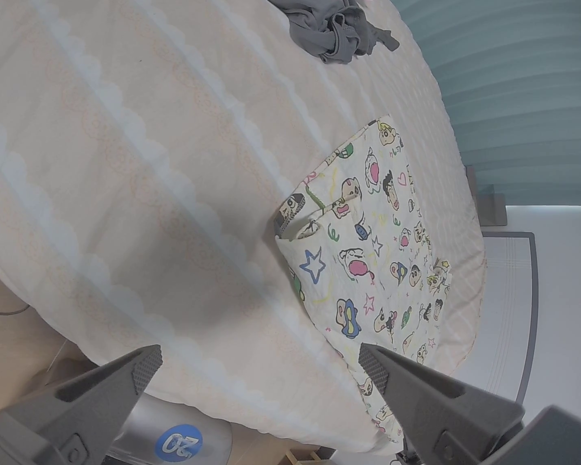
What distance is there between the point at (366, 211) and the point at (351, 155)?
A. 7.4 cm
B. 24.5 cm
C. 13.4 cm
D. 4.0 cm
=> A
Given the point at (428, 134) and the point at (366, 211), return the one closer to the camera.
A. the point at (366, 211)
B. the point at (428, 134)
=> A
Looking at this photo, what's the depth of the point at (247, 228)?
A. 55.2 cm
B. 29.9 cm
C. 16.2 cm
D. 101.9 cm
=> C
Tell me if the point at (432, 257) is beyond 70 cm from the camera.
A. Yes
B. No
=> B
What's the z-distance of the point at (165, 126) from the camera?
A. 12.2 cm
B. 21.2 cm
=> A
